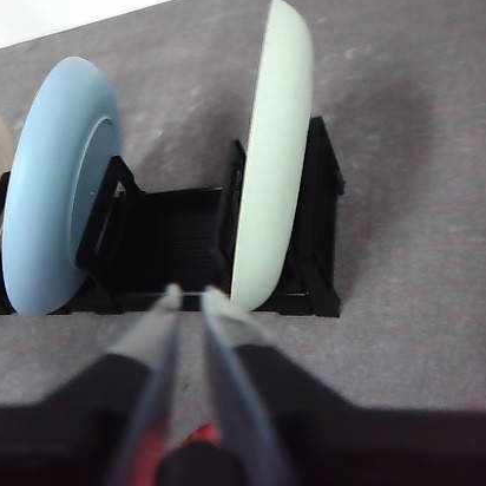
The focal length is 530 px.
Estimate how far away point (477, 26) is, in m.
0.480
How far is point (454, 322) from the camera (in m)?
0.338
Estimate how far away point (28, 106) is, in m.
0.724
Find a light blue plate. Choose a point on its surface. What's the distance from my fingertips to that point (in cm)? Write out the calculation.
Where the fingertips would meet: at (191, 304), depth: about 13.4 cm
Light blue plate: at (69, 143), depth: about 34.2 cm
Forward = object depth - fingertip depth = 34.2 - 13.4 = 20.8 cm
Right of the fingertips: about -7.9 cm
Down from the fingertips: about -6.3 cm
Distance = sqrt(forward^2 + right^2 + down^2) = sqrt(20.8^2 + (-7.9)^2 + (-6.3)^2) = 23.1 cm
